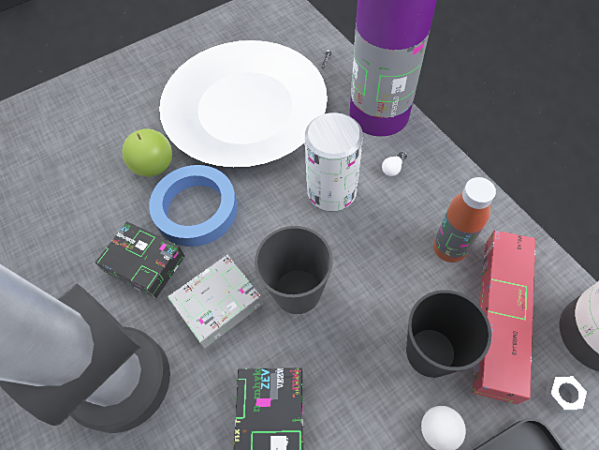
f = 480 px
Camera-to-plate at (242,103) range in cm? Digits only. -> 72.4
nearer the camera? the bulb at (393,164) or the spot at pixel (241,414) -> spot at pixel (241,414)
How long would a straight line from the can at (332,160) to the box at (216,300) be in cm? Digits only. -> 20.5
How far does the camera sit from the box at (216,300) in cm? Digits only. -> 55.2
